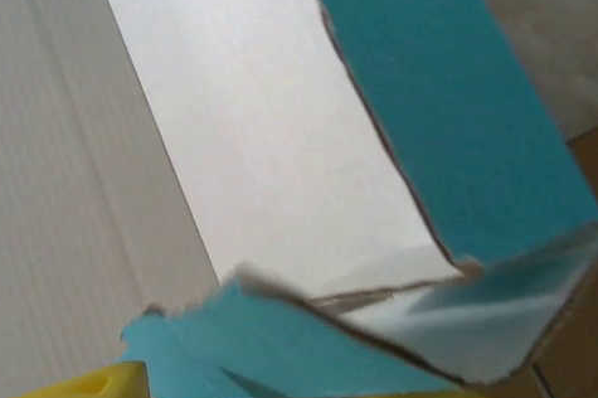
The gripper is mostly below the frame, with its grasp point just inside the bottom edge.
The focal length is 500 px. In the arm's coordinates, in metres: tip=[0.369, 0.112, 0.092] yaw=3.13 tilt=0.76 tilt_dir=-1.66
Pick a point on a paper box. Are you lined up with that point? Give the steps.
Paper box: pixel (48, 181)
Going straight down, the gripper lands at: (228, 375)
Offset right in the picture ≈ -0.067 m
Offset up in the picture ≈ 0.068 m
Picture right, in the arm's axes = (cos(yaw), sin(yaw)) = (cos(3.13), sin(3.13)) = (-1.000, 0.012)
Picture up, in the arm's axes = (-sin(yaw), cos(yaw)) = (-0.012, -1.000)
Move = offset right × picture right + offset up × picture up = -0.067 × (-1.000, 0.012) + 0.068 × (-0.012, -1.000) = (0.066, -0.069) m
Target = tip + move = (0.369, 0.112) + (0.066, -0.069) = (0.435, 0.043) m
Distance to move = √(0.066² + (-0.069)²) = 0.095 m
Lined up (within 0.02 m)? 0.095 ≥ 0.02, so no
